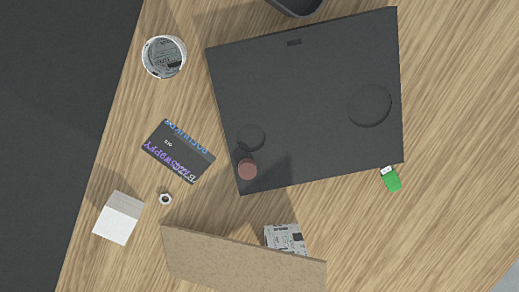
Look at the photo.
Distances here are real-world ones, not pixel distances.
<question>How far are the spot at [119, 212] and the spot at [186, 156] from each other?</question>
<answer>4.4 inches</answer>
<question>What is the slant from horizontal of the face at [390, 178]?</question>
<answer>1°</answer>
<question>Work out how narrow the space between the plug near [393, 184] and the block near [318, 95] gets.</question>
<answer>0.4 inches</answer>
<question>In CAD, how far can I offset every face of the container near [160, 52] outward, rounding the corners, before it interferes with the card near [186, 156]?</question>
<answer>2.5 inches</answer>
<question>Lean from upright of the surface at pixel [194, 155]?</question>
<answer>90°</answer>
